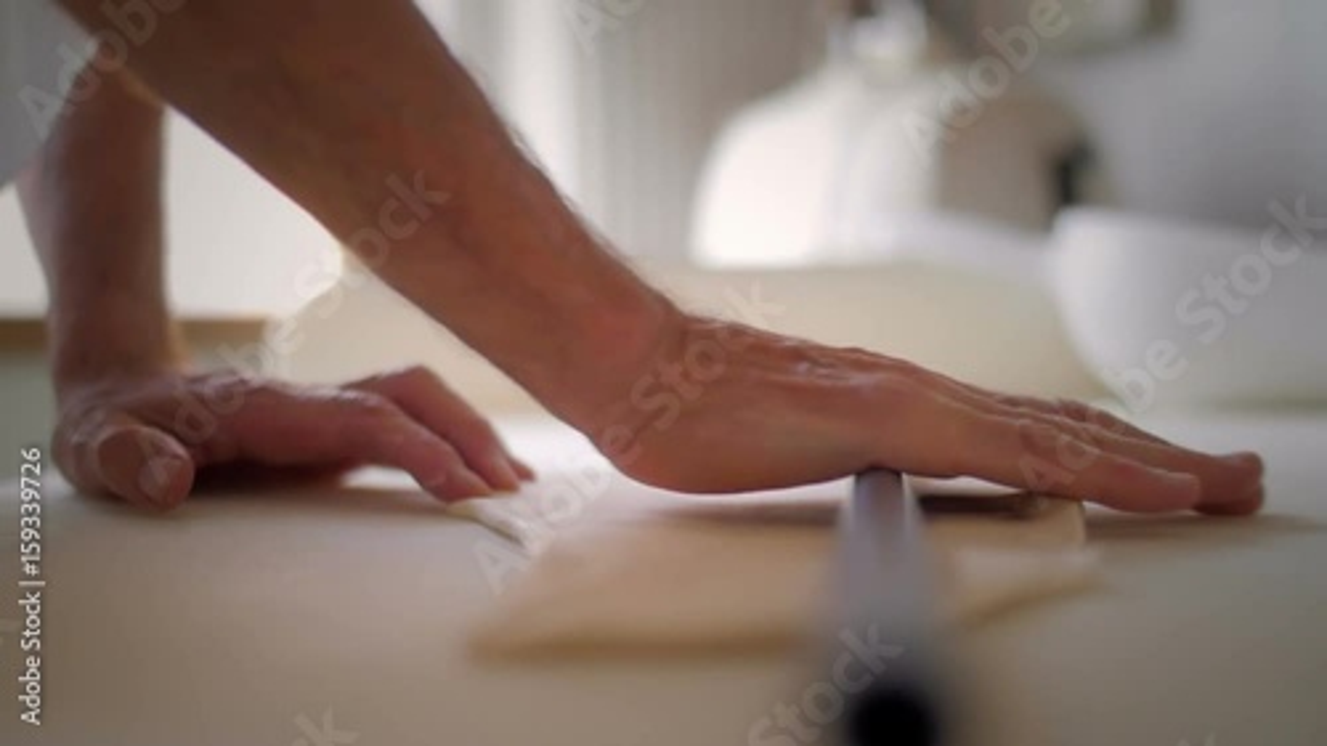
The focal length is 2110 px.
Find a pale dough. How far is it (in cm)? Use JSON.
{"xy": [736, 569], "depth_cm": 61.2}
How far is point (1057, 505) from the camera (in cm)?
67.4
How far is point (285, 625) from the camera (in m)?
0.60
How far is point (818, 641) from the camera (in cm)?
57.3
